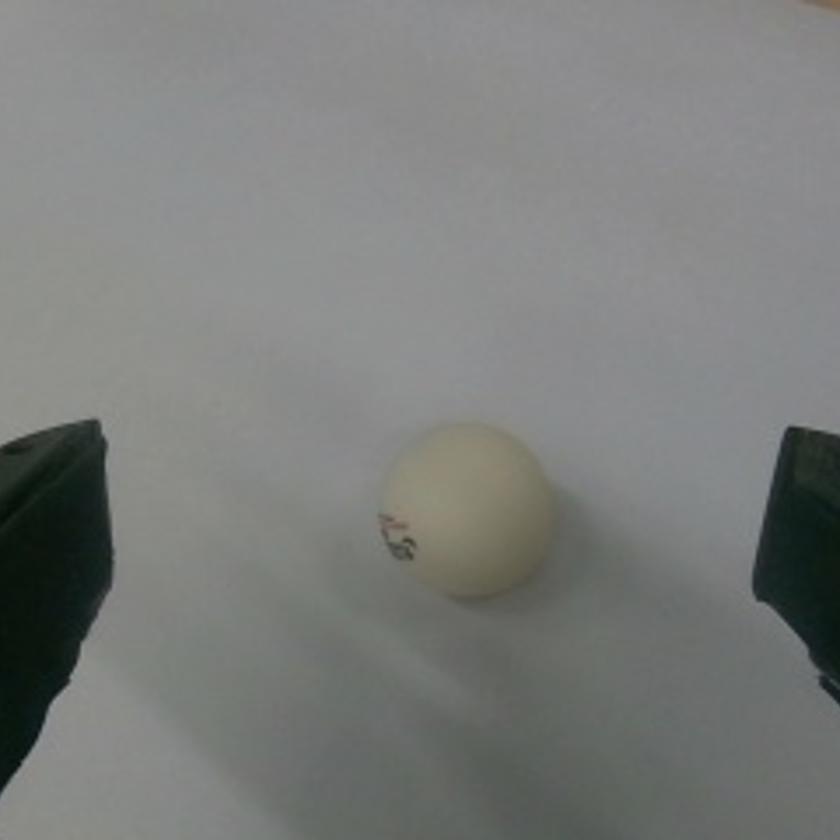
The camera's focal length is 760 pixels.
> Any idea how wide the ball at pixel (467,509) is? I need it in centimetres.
about 4 centimetres
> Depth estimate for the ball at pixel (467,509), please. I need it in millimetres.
about 163 millimetres
